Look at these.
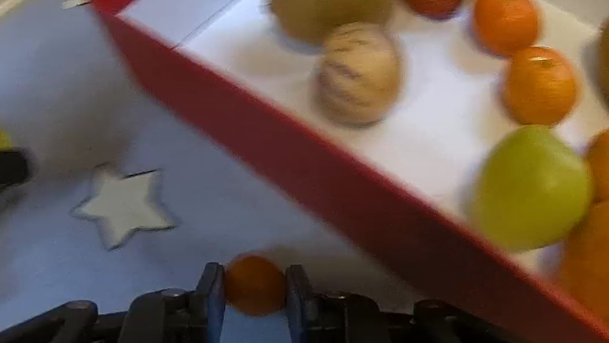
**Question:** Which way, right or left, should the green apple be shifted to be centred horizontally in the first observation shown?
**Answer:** left

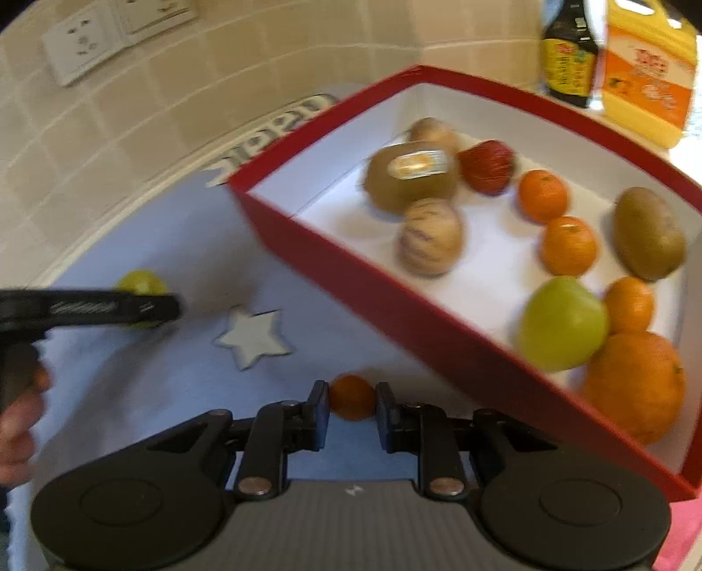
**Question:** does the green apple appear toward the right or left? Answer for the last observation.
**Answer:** right

